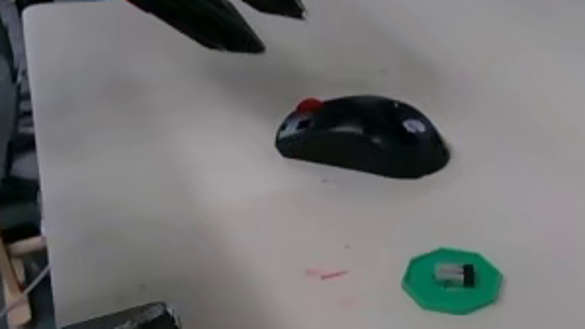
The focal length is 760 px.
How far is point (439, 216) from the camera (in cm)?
42.0
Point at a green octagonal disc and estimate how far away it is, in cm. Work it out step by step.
Pixel: (435, 294)
Edge pixels: (405, 274), (500, 288)
Size in the image = √((500 − 405)² + (288 − 274)²) = 96 px
Physical size ≈ 4.6 cm
Depth = focal length × physical size ÷ size in the image = 760 × 4.6 ÷ 96 = 36.4 cm
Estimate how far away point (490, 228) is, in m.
0.409
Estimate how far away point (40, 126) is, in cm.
52.6
